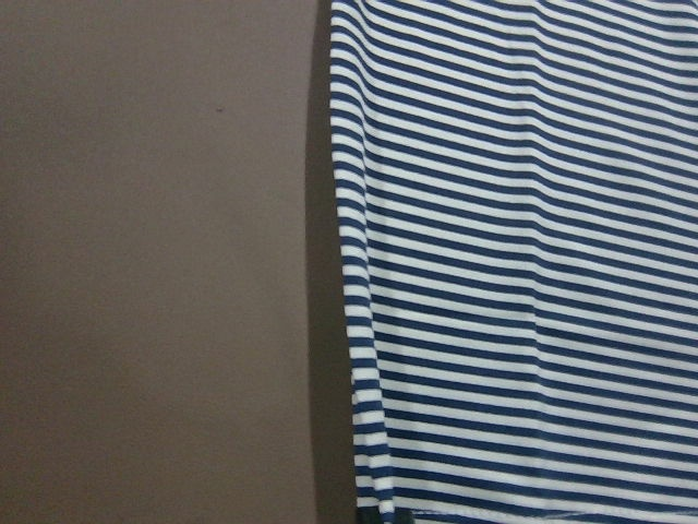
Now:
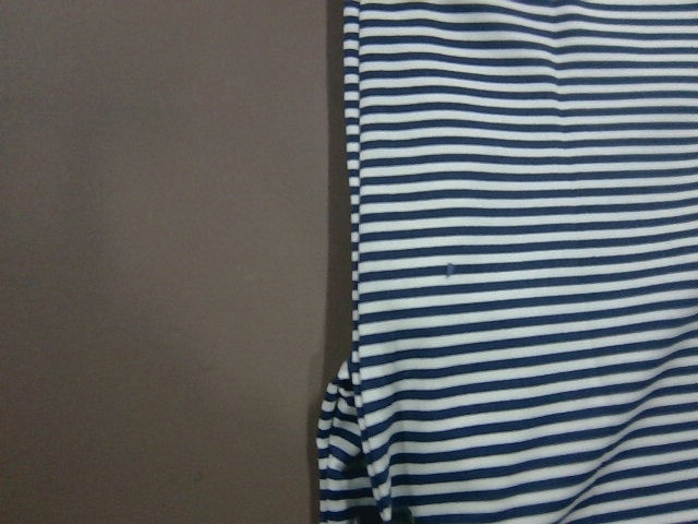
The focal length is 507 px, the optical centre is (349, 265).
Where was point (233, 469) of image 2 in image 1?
[250, 108]
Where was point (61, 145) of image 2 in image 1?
out of view
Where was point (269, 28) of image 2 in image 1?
out of view
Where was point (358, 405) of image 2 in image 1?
moved
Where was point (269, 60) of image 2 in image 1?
out of view
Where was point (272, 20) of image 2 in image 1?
out of view
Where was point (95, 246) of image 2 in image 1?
out of view
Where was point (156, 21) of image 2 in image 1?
out of view
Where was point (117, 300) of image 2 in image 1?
out of view
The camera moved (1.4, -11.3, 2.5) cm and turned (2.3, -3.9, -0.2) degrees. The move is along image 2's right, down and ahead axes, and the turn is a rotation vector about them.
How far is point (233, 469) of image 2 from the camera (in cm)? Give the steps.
Same point in image 1: (250, 108)
Lens distortion: small
With the camera's turn undone = (250, 108) rotated by (-2.3, 3.9, 0.2) degrees = (287, 131)
Shift in y = 131 − 469 = -338 px
Pixels from centre = 131 − 265 = -134 px
Depth = (focal length × move down − pixels from centre × move ahead) / shift = (507 × (-11.3) − (-134) × 2.5) / (-338) = (-5729.1 − (-335)) / (-338) = -5394.1 / (-338) = 16.0 cm
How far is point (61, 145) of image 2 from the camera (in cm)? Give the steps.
Same point in image 1: out of view, so can't triangulate
Depth by eye ≈ 17.0 cm
